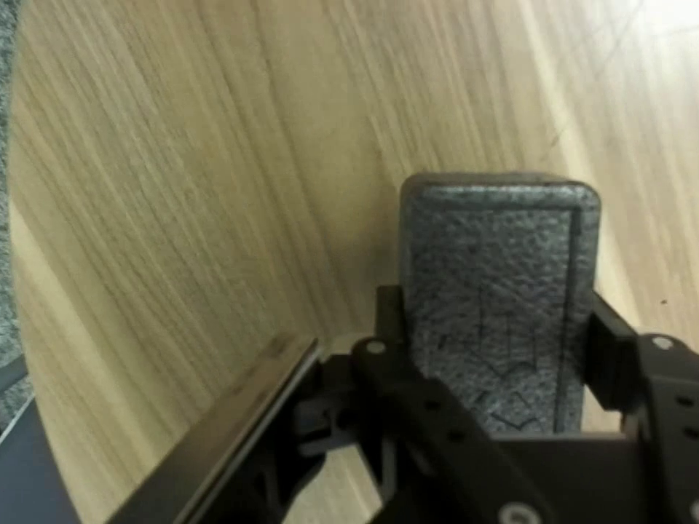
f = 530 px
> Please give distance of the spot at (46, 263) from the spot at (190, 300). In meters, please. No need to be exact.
0.08 meters.
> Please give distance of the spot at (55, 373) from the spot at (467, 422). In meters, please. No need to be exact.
0.30 meters.
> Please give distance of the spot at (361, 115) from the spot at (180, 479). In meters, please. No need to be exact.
0.19 meters.
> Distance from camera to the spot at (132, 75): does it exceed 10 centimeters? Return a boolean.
True
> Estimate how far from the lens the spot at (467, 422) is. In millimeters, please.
90 millimeters.
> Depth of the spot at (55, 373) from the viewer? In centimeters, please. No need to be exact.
32 centimeters.
